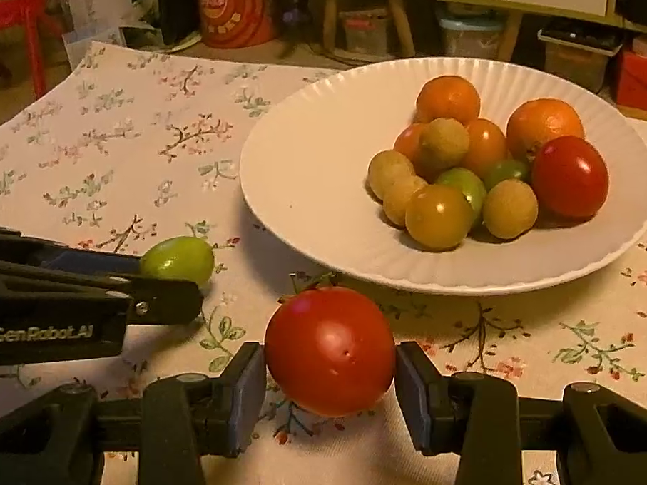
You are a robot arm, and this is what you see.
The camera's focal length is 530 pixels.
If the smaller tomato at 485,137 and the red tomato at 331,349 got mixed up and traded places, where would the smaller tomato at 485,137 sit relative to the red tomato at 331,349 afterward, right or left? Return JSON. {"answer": "left"}
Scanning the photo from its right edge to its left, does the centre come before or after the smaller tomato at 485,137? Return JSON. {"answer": "after"}
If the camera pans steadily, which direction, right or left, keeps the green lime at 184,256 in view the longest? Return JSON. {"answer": "left"}
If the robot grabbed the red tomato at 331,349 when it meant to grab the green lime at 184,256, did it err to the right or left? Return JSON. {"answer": "right"}
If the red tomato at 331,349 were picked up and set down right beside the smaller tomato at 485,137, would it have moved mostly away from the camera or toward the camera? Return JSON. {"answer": "away from the camera"}
